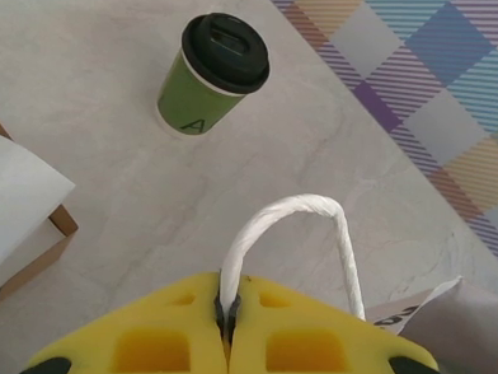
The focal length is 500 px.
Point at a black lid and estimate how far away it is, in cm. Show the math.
Pixel: (225, 50)
Edges: (187, 25), (266, 78)
Size in the image = sqrt((266 - 187)**2 + (78 - 25)**2) = 95 px
Actual size ~ 8.7 cm
Depth = focal length * actual size / size in the image = 500 * 8.7 / 95 = 45.8 cm
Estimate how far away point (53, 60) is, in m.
0.502
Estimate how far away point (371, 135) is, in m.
0.690
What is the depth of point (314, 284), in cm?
49.6
